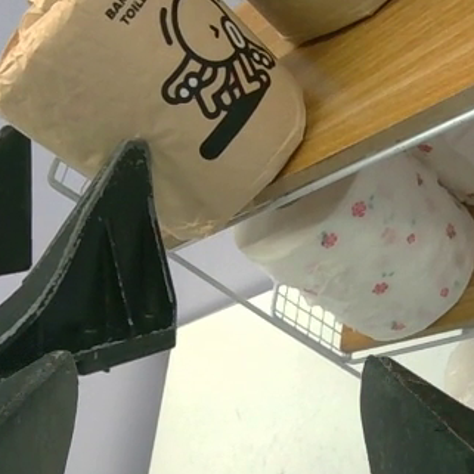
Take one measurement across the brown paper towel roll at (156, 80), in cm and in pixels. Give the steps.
Actual size ≈ 9.3 cm
Opposite edges: (75, 167), (226, 7)
Size in pixels = √((226 − 75)² + (167 − 7)²) = 220 px
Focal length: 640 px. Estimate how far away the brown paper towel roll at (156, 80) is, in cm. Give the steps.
Depth = focal length × actual size / size in pixels = 640 × 9.3 / 220 = 27.1 cm
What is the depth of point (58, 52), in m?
0.240
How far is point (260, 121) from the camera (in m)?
0.275
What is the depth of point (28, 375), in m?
0.123
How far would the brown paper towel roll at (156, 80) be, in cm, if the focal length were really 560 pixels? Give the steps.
Depth = focal length × actual size / size in pixels = 560 × 9.3 / 220 = 23.7 cm
